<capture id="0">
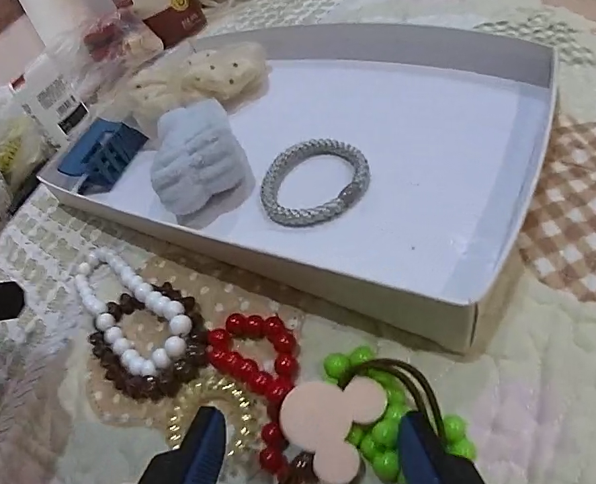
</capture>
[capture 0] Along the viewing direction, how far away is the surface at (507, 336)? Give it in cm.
13.8 cm
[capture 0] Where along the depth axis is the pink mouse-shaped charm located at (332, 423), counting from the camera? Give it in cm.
12.2 cm
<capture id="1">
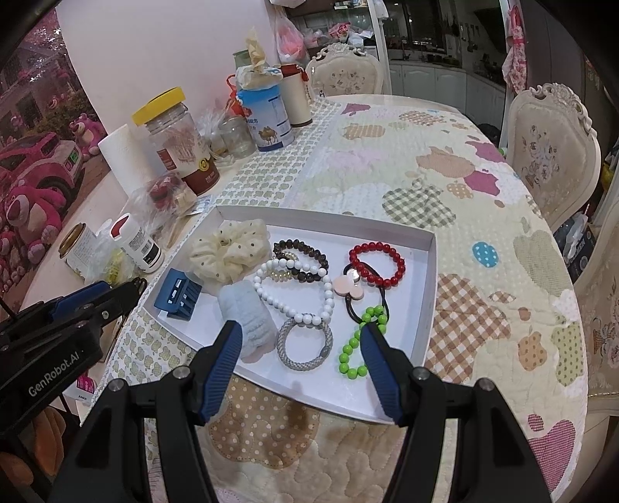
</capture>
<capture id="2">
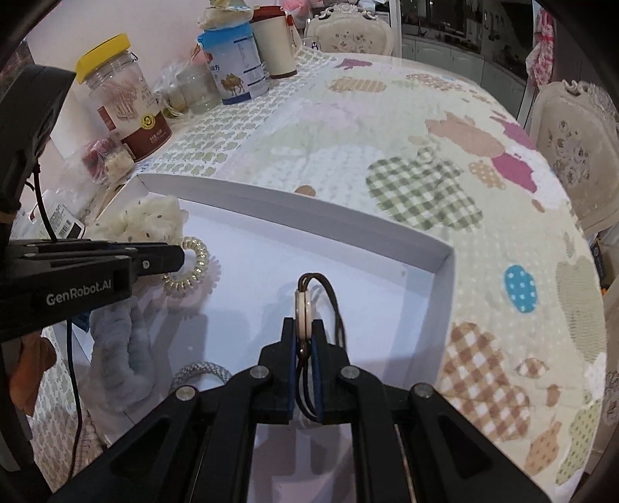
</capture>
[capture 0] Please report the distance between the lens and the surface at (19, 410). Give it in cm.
18.7 cm
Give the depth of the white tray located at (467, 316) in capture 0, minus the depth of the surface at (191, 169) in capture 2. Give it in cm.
-14.4 cm
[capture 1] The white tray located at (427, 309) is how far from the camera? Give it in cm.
20.1 cm
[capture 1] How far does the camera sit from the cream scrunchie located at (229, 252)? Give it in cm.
28.2 cm
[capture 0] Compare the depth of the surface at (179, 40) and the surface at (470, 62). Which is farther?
the surface at (179, 40)
